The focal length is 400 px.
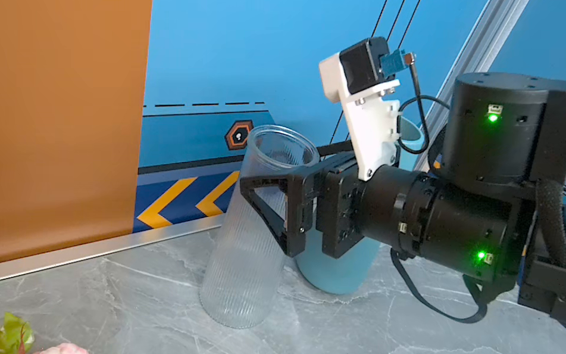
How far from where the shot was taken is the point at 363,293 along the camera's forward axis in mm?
537

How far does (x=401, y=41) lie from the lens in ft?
2.059

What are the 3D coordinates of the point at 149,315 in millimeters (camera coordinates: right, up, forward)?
(-142, -138, 416)

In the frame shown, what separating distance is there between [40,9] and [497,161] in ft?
1.162

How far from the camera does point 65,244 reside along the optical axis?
0.476 metres

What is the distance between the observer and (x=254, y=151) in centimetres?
35.5

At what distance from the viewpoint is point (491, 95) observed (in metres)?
0.223

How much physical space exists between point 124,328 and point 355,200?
26.7 centimetres

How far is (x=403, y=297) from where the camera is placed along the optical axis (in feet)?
1.810

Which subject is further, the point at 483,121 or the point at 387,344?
the point at 387,344

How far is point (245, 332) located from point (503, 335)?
382mm

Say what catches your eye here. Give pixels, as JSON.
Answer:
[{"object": "vase", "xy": [250, 255]}]

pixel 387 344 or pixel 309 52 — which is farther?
pixel 309 52

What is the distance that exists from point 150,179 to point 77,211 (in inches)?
3.46

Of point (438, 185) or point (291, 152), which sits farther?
point (291, 152)

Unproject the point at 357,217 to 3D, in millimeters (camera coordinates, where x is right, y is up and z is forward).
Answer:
(58, -30, 306)

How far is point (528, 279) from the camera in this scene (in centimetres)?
22.6

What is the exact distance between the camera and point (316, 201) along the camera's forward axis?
304 mm
